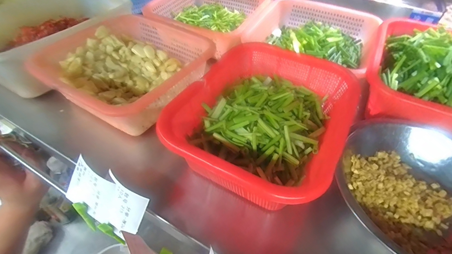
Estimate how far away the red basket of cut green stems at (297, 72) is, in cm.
31.3
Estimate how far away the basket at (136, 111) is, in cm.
37.9
